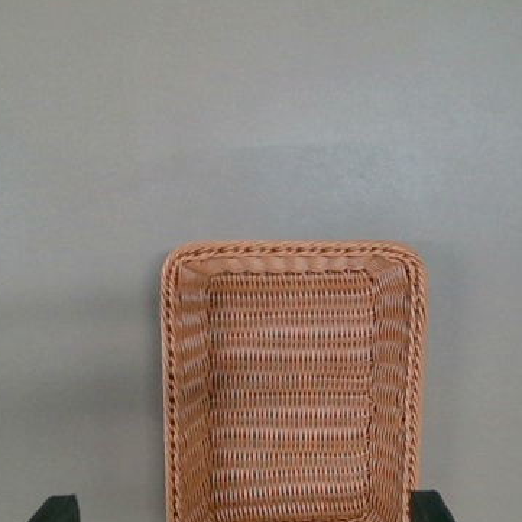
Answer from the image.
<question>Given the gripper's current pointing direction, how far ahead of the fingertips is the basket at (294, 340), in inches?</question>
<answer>The basket at (294, 340): 16.4 in.</answer>
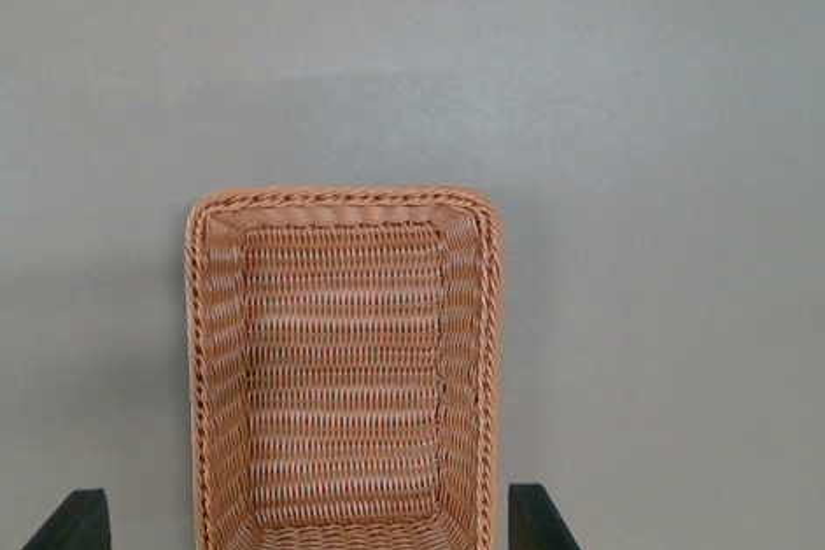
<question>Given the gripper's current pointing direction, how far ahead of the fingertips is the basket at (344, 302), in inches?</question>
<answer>The basket at (344, 302): 16.7 in.</answer>
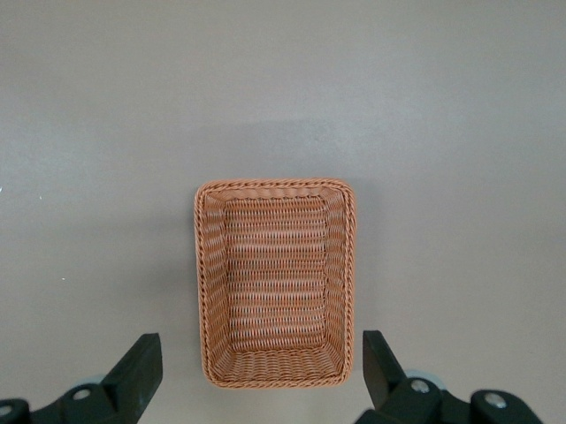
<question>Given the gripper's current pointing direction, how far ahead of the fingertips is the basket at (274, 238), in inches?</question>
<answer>The basket at (274, 238): 16.5 in.</answer>
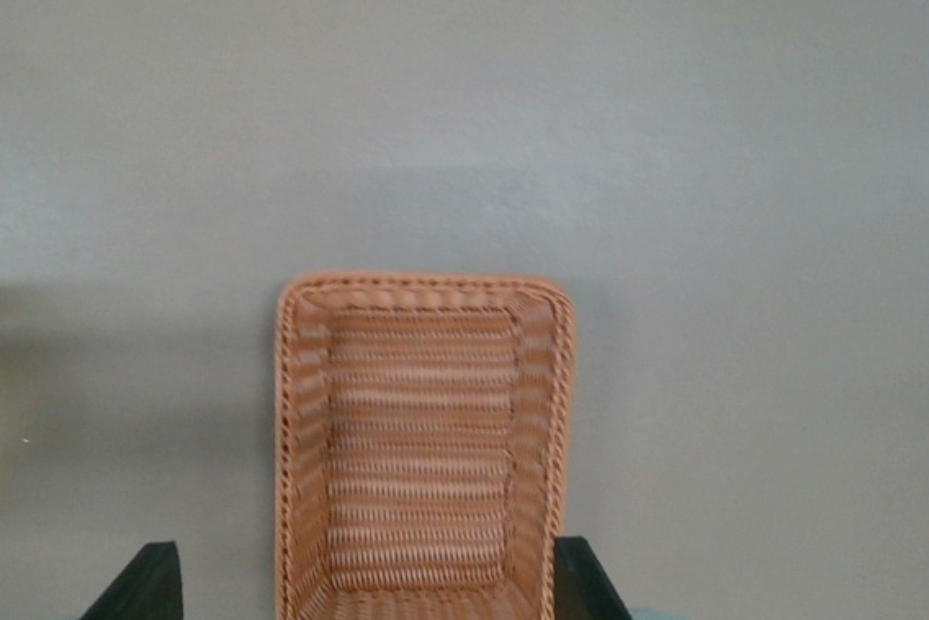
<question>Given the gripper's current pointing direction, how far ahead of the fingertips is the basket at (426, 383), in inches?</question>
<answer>The basket at (426, 383): 16.4 in.</answer>
